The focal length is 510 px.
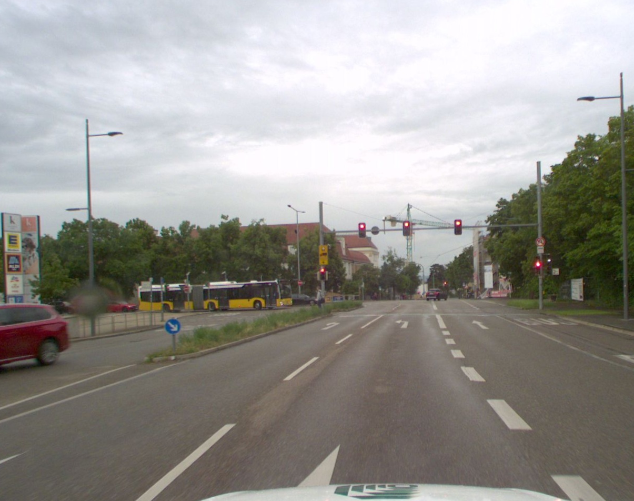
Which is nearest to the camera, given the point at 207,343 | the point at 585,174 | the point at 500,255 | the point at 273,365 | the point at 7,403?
the point at 7,403

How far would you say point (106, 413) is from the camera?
22.9 feet

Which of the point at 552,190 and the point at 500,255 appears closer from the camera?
the point at 552,190

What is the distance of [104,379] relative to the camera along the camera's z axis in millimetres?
10313

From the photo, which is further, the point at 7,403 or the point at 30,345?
the point at 30,345

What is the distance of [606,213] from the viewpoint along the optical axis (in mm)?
31953

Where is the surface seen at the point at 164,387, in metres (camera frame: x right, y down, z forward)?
(-2.52, 2.30, 8.73)

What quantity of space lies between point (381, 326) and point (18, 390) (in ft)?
44.2

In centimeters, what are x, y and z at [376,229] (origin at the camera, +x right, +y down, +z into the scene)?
(435, -140, 3582)

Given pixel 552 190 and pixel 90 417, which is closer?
pixel 90 417

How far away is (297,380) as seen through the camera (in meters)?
8.37

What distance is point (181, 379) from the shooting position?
9678 mm

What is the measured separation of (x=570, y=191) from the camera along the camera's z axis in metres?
34.2

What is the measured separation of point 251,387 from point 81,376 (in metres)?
4.98

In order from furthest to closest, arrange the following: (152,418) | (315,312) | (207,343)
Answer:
1. (315,312)
2. (207,343)
3. (152,418)

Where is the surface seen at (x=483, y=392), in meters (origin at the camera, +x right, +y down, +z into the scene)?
(2.44, 2.05, 7.08)

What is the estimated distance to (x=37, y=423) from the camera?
664cm

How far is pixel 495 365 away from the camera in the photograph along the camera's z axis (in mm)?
9651

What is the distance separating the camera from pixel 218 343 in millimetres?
15412

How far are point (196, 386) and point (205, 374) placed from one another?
4.13 ft

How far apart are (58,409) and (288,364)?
167 inches

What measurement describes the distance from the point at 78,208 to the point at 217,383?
19831mm

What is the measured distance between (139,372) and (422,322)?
14308 mm
